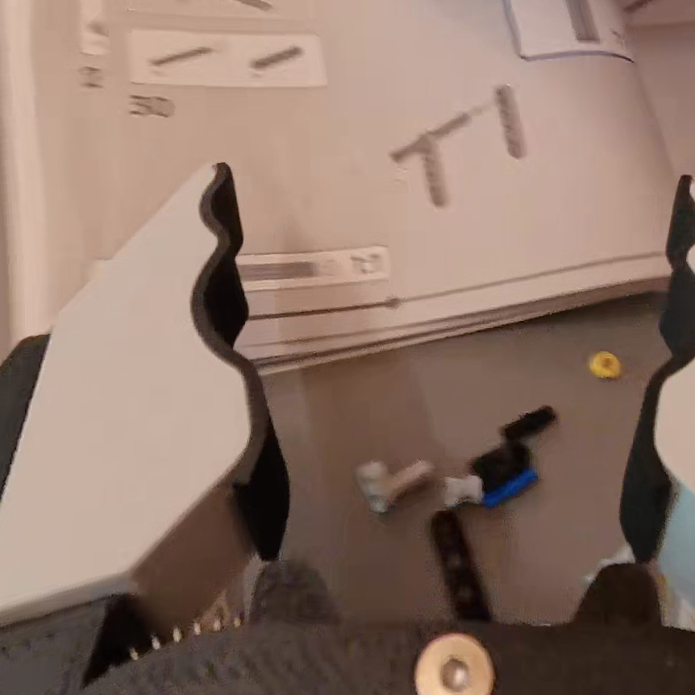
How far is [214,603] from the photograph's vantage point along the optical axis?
8.0 cm

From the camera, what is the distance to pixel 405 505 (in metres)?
0.176

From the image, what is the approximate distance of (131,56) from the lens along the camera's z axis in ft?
0.595

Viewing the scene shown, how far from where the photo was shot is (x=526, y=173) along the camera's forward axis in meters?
0.185

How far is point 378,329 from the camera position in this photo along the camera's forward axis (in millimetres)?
177

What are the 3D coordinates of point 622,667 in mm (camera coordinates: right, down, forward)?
(22, 24, 53)

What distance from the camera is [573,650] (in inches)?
2.14

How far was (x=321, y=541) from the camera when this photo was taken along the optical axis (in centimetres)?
17.2

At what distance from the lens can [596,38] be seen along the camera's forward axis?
189mm

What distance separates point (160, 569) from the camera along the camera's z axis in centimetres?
7.0
